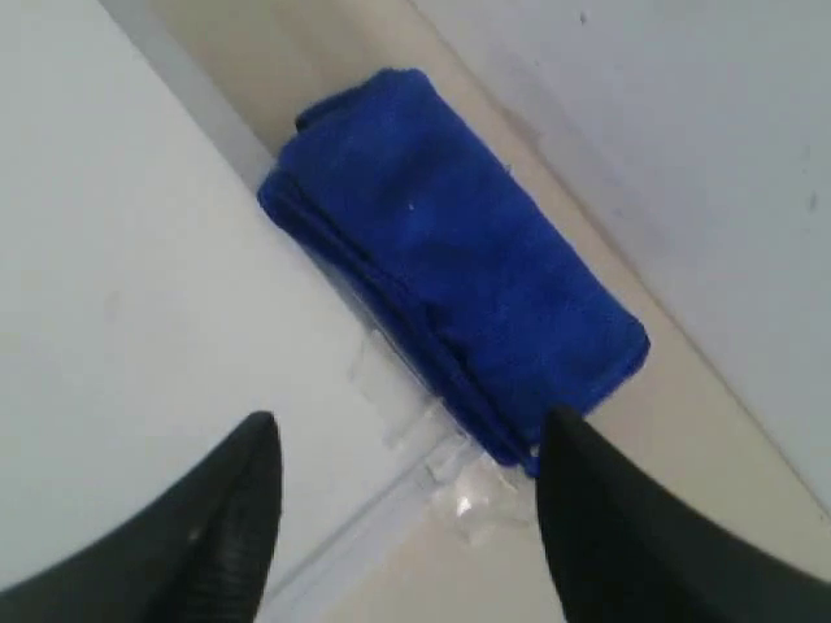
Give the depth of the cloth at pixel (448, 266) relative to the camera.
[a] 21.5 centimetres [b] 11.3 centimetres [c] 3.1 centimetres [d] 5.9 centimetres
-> [a]
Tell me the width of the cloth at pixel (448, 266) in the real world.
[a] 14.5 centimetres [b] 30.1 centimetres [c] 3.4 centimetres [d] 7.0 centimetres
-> [d]
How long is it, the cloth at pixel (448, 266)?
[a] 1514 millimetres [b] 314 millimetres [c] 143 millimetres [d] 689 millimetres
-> [c]
